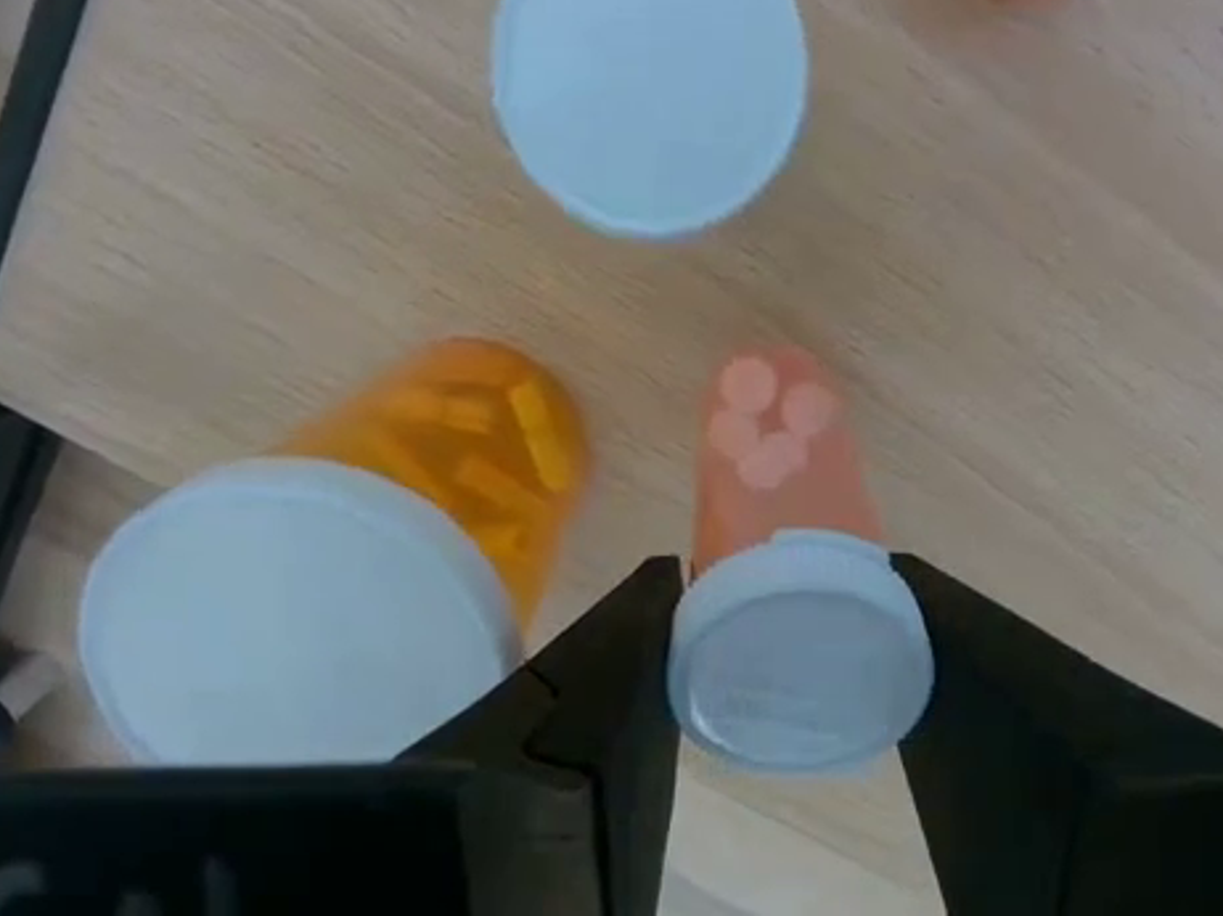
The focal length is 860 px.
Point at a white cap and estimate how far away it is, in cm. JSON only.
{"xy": [300, 628], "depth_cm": 8.8}
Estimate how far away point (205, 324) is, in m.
0.142
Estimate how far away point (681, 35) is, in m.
0.068
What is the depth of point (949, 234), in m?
0.133
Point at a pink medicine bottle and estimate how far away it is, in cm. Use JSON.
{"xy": [800, 663], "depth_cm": 8.3}
